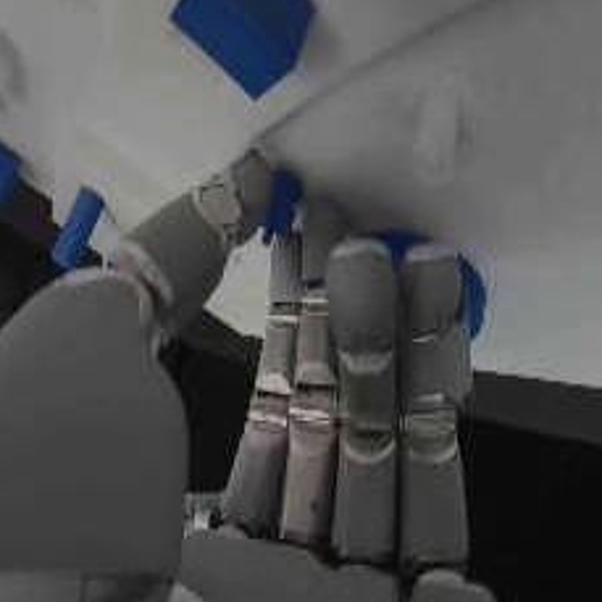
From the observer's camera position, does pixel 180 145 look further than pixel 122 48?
Yes

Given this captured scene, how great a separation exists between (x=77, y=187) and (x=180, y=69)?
4.56 inches

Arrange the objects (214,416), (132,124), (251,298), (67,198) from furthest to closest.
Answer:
1. (214,416)
2. (251,298)
3. (67,198)
4. (132,124)

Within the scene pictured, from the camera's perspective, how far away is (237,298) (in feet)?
0.801

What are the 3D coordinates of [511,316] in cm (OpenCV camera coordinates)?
(8.4, 0.4, 13.3)

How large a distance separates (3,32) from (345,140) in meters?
0.121

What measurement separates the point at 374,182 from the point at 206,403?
1003mm

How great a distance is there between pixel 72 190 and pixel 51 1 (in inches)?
4.50

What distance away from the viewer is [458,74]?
68 mm

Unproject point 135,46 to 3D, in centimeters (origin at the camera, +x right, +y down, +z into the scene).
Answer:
(-4.3, -5.8, 8.3)

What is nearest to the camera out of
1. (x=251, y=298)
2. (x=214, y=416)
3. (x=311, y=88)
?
(x=311, y=88)

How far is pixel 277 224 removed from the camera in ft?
0.377

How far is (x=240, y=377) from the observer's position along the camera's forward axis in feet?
3.162

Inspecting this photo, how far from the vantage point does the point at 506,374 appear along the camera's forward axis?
18.4 cm

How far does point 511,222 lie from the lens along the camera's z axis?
0.095 meters

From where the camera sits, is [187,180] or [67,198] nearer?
[187,180]

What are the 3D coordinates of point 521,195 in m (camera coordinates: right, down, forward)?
(0.059, -0.022, 0.086)

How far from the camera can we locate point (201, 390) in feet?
3.503

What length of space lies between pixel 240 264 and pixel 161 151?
7.5 centimetres

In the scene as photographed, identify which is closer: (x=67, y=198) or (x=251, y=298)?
(x=67, y=198)

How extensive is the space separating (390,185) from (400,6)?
0.049 meters

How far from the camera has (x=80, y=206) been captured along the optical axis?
14.8 centimetres

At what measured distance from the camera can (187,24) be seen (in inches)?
2.08
